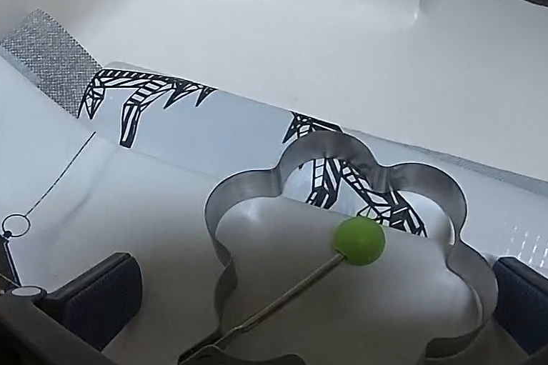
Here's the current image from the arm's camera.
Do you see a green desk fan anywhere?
no
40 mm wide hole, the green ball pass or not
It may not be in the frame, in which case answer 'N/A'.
yes
